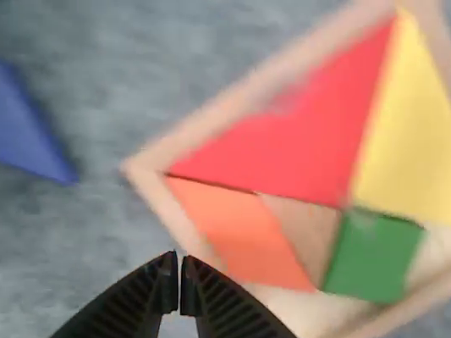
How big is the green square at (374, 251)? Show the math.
Real size ≈ 3.8 cm
Edges: (361, 298), (386, 214)
Size in the image = √((386 - 361)² + (298 - 214)²) = 88 px
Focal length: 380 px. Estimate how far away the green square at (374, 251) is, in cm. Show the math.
Distance from the camera = focal length × real size / size in the image = 380 × 3.8 / 88 = 16.4 cm
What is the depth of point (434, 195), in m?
0.152
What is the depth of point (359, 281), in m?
0.161
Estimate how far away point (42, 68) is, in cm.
13.8
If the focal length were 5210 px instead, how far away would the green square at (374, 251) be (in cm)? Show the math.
Distance from the camera = focal length × real size / size in the image = 5210 × 3.8 / 88 = 225.0 cm
